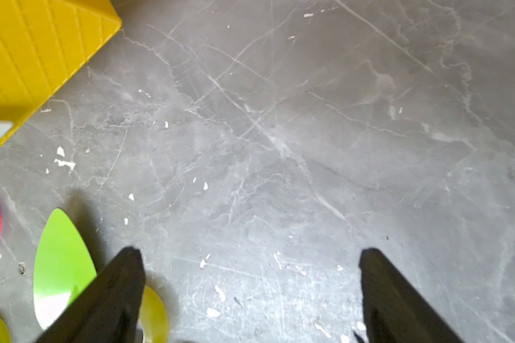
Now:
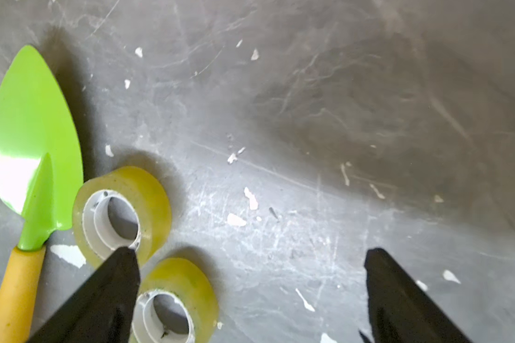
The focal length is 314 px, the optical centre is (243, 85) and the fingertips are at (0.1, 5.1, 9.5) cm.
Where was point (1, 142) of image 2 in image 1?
[42, 283]
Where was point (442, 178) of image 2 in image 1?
[338, 252]
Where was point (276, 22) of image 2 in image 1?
[214, 162]
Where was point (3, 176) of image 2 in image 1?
[44, 311]
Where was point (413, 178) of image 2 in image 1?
[320, 256]
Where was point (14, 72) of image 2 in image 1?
[49, 227]
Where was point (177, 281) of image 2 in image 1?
out of view
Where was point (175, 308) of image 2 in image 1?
out of view
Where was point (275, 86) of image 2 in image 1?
[222, 205]
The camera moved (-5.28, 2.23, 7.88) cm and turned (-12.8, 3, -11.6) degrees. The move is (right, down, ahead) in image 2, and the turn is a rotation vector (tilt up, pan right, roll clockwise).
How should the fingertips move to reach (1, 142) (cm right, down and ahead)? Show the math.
Match in image 1: (42, 283)
Lens distortion: small, but non-square pixels can throw off triangulation
Depth ≈ 19.0 cm
Right of the camera ≈ -14.7 cm
Down from the camera ≈ 3.2 cm
Offset = (right, down, depth) - fingertips = (-14.7, 3.2, 19.0) - (0.1, 5.1, 9.5) = (-14.8, -1.9, 9.5) cm
Between the fingers? no
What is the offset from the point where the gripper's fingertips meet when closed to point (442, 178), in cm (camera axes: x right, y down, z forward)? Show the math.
Match in image 1: (338, 252)
Lens distortion: small
With the camera's turn undone = (338, 252) rotated by (12.8, -3, 11.6) degrees = (288, 181)
Disparity in x = 288 - 442 = -154 px
Pixels from centre = 288 - 243 = 45 px
Depth = (focal length * move right - pixels from centre * move ahead) / disparity = (314 * (-5.28) - 45 * 7.88) / (-154) = (-1657.92 - 354.6) / (-154) = -2012.52 / (-154) = 13.1 cm
Right of the camera ≈ 8.3 cm
Down from the camera ≈ 3.6 cm
Offset = (right, down, depth) - fingertips = (8.3, 3.6, 13.1) - (0.1, 5.1, 9.5) = (8.2, -1.5, 3.6) cm
Between the fingers? no
